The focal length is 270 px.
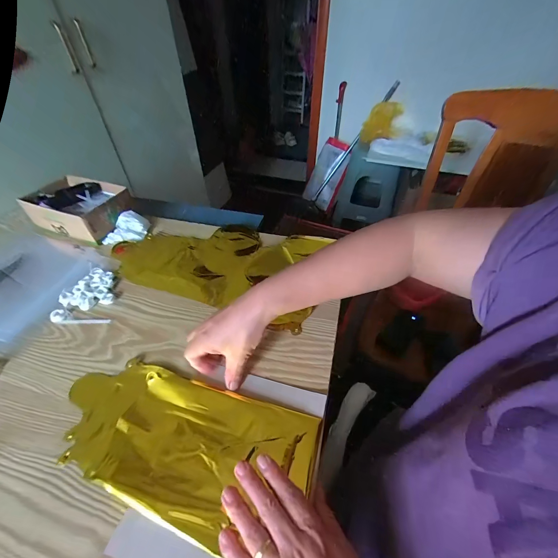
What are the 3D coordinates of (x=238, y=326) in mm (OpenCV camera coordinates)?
(-46, 53, 298)

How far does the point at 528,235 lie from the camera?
0.208 m

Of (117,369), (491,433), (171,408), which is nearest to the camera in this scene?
(491,433)

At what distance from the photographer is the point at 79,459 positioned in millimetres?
284

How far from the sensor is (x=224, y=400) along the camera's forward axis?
32.6cm

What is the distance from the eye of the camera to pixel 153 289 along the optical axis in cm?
46.3

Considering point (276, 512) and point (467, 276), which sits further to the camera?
point (467, 276)

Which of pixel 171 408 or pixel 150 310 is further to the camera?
pixel 150 310

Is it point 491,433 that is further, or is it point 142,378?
point 142,378

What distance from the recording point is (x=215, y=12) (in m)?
0.276

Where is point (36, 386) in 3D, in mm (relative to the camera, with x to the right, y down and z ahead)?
(-315, 140, 346)

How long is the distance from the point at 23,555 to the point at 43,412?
5.26 inches

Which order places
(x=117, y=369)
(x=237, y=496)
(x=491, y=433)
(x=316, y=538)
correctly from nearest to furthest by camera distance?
(x=491, y=433) → (x=316, y=538) → (x=237, y=496) → (x=117, y=369)

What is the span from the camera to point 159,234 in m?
0.572

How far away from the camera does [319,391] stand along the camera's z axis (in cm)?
33.3

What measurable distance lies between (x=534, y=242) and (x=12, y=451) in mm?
547

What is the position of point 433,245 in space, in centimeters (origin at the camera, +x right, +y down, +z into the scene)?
(17.2, -3.7, 29.7)

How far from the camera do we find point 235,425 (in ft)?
1.004

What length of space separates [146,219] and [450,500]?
2.142 feet

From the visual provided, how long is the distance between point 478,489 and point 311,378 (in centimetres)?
19.2

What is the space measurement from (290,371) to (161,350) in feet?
0.609

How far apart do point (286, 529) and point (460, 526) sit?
0.441 ft

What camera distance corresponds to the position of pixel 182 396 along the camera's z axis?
331 mm
